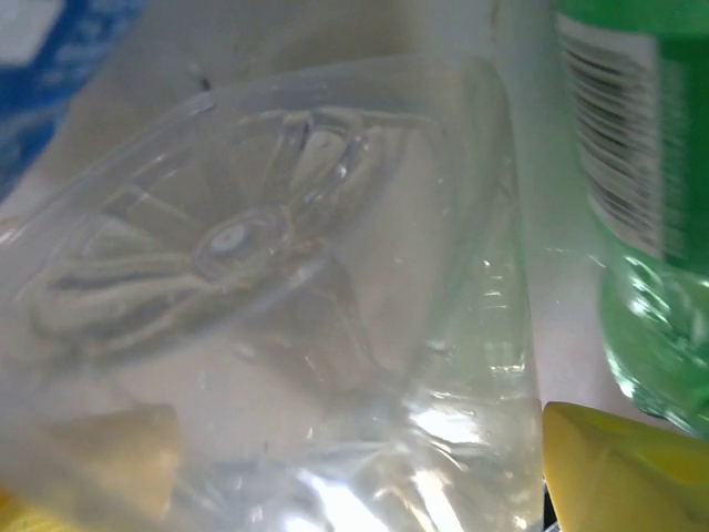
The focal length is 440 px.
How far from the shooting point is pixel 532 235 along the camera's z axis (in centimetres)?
10.5

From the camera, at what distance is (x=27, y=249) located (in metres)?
0.102

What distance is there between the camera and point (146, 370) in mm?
127

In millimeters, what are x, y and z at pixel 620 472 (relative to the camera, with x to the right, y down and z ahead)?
(42, 32, 67)

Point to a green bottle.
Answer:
(643, 221)

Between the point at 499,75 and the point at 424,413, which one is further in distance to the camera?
the point at 424,413

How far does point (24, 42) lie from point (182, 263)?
0.199 feet

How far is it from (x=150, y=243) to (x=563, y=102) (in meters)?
0.100

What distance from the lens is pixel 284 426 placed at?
146mm

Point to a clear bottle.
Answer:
(255,255)

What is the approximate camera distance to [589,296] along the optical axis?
123 mm

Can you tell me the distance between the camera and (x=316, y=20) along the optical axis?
6.9cm

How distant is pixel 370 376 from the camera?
143mm

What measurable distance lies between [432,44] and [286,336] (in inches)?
3.50

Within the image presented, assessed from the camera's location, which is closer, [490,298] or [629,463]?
[629,463]

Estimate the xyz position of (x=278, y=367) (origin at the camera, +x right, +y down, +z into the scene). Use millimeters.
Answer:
(-23, 32, 136)

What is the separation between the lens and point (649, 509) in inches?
2.39

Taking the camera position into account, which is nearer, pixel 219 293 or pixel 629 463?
pixel 629 463
